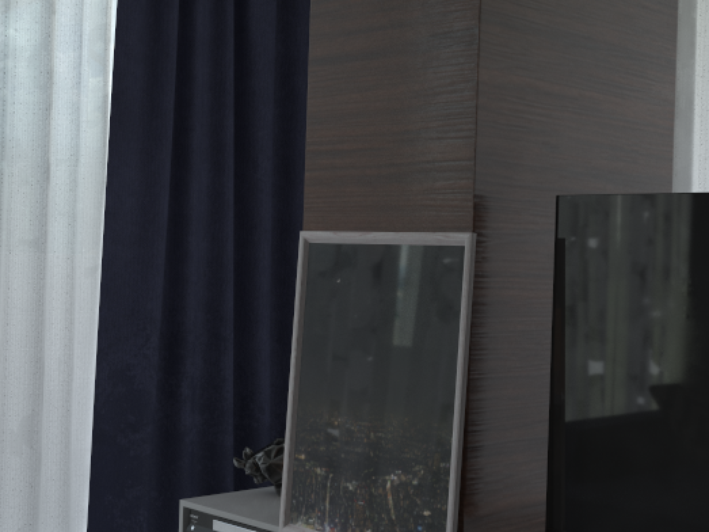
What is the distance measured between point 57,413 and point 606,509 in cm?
193

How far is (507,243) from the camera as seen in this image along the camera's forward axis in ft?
8.38

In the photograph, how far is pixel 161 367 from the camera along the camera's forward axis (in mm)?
4038

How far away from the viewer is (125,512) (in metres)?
3.87

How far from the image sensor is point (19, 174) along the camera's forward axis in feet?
11.8

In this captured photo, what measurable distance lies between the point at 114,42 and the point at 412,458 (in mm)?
1909

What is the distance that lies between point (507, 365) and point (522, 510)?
323mm

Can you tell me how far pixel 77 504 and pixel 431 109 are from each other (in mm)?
1982

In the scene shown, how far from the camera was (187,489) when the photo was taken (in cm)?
407

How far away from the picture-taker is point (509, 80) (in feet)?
8.34

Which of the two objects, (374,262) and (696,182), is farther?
(696,182)

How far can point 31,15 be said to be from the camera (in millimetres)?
3594

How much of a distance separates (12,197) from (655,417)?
211 centimetres

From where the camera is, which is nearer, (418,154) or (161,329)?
(418,154)

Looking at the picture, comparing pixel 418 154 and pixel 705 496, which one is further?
pixel 418 154

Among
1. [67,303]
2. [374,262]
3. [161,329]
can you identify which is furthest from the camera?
[161,329]

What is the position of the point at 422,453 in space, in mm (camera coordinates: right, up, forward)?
(139, -390, 2509)

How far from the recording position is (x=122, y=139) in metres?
3.83

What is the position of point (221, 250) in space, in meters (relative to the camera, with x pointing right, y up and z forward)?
(-0.46, 0.05, 4.11)

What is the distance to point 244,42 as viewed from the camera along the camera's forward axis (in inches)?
165

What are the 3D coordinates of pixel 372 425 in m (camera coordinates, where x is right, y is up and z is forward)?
(0.04, -0.35, 2.61)

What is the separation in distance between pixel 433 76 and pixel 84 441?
1.90 meters

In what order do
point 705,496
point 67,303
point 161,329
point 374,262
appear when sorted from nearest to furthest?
point 705,496
point 374,262
point 67,303
point 161,329
